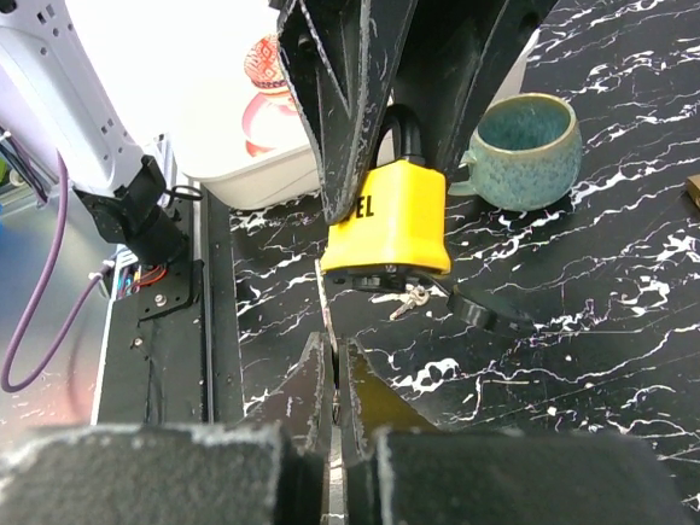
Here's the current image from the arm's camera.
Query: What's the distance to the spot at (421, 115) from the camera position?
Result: 0.176 meters.
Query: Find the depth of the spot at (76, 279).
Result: 0.640 meters.
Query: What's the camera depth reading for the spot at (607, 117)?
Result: 0.547 meters.
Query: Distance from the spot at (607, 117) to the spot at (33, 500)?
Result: 0.633 meters.
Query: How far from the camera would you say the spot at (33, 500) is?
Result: 0.031 meters.
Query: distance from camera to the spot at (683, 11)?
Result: 0.626 meters.
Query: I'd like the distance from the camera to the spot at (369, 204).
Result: 0.157 meters.
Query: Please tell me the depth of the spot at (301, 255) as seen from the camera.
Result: 0.551 meters.
